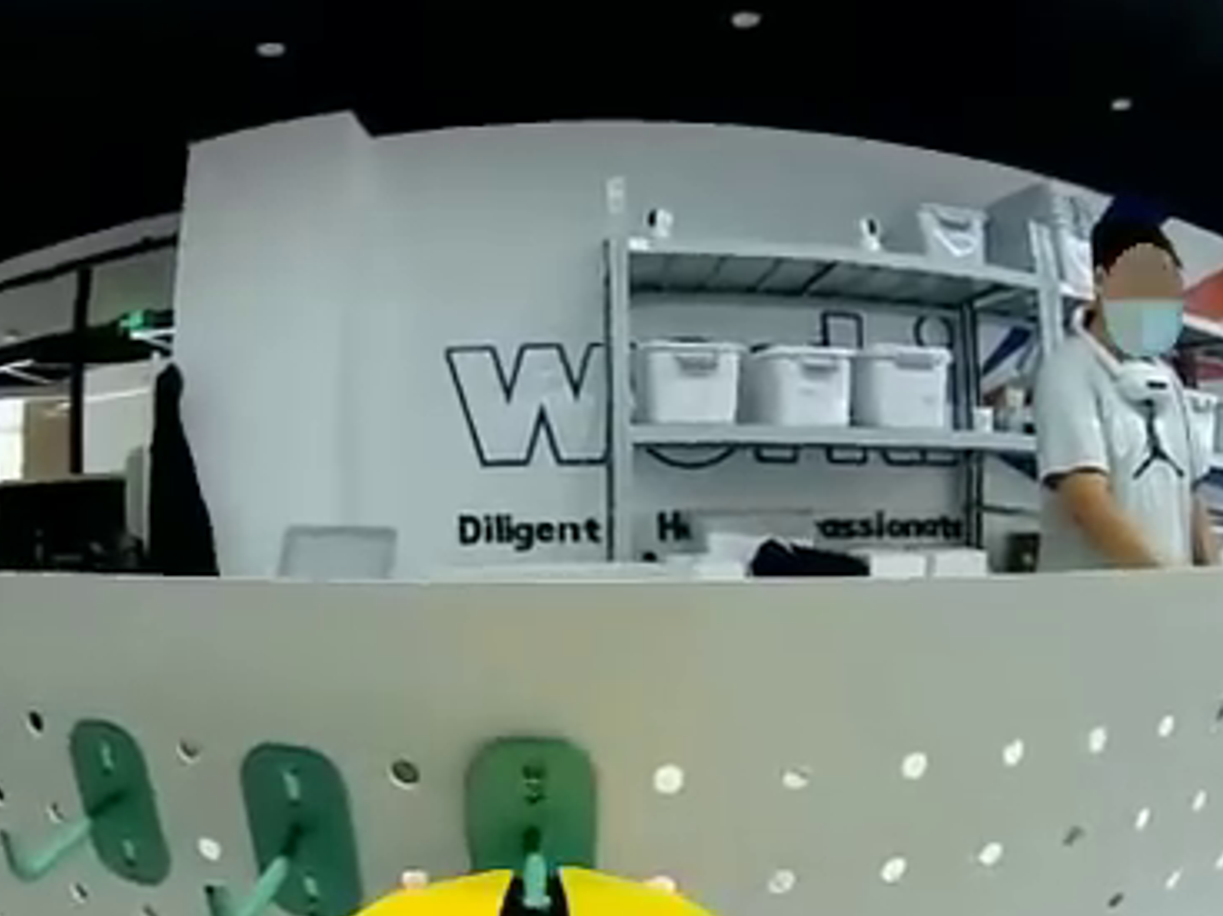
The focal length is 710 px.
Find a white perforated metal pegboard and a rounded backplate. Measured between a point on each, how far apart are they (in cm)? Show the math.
White perforated metal pegboard: pixel (918, 824), depth ≈ 12.3 cm
Rounded backplate: pixel (531, 804), depth ≈ 12.8 cm
Offset across the image ≈ 8.2 cm
Depth offset = 12.8 - 12.3 = 0.5 cm
Straight-line distance = √(offset across the image² + depth offset²) = √(8.2² + 0.5²) = 8.2 cm
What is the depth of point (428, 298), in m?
2.579
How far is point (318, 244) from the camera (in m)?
2.492
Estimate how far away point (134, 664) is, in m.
0.137
